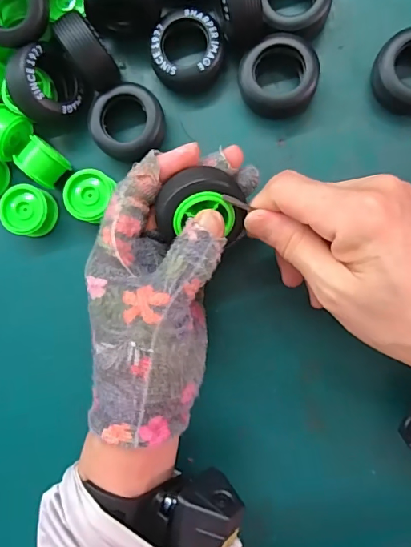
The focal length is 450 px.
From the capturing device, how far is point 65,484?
0.25m

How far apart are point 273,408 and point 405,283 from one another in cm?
13.9

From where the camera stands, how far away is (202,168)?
0.25 m

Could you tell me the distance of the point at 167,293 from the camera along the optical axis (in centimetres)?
22.3

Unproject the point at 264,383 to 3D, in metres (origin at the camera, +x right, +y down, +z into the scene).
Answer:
(0.039, 0.072, 0.303)

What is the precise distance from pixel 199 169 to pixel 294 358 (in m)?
0.14

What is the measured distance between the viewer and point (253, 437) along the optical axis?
11.99 inches

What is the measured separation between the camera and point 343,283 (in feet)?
0.70

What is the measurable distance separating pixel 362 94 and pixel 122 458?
0.870 ft

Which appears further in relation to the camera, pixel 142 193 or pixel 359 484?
pixel 359 484

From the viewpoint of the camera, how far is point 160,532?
248mm

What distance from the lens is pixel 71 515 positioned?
0.792 ft

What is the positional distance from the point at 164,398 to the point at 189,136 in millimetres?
175

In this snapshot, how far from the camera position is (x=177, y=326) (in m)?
0.22

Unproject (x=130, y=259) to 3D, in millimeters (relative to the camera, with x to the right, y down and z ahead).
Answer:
(-40, -8, 242)

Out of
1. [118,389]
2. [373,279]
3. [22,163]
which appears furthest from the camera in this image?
[22,163]

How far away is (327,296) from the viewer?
219 mm

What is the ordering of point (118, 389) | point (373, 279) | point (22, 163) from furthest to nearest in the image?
point (22, 163)
point (118, 389)
point (373, 279)

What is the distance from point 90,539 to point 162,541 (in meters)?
0.04

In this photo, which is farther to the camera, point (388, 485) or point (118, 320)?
point (388, 485)

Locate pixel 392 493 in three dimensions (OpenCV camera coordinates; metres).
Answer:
(0.116, 0.136, 0.292)

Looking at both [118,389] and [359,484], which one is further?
[359,484]

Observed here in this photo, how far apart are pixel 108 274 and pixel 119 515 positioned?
0.13 meters
